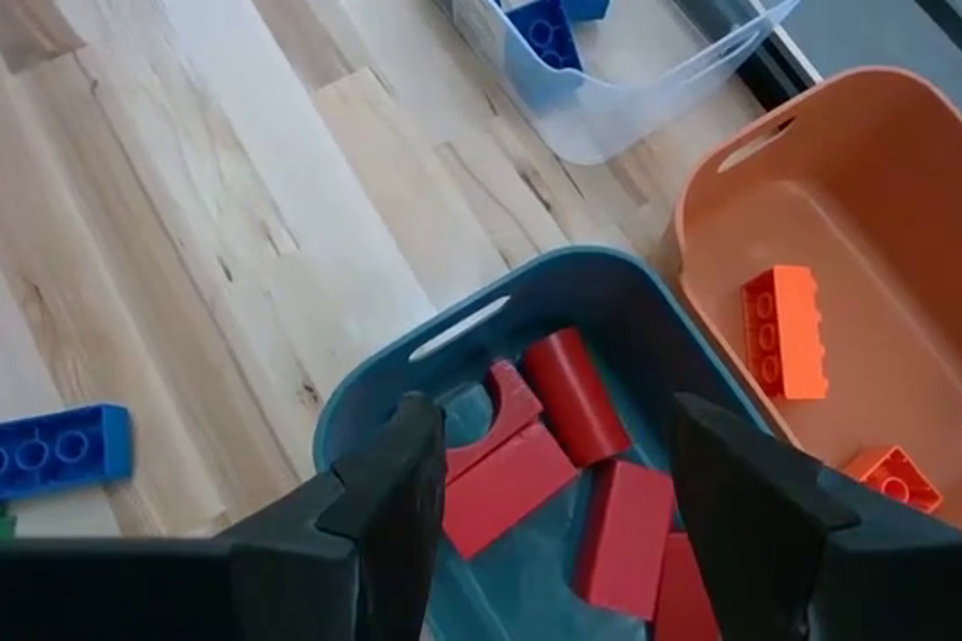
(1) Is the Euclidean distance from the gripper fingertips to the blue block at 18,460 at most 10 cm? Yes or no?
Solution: No.
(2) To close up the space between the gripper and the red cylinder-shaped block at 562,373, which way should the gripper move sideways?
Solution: Right.
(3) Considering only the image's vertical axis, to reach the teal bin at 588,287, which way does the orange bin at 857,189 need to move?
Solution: Down.
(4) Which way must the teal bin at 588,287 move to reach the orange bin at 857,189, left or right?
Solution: Right.
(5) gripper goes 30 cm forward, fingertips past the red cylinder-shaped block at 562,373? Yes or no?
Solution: Yes.
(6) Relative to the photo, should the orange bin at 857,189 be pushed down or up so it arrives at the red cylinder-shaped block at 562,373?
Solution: Down.
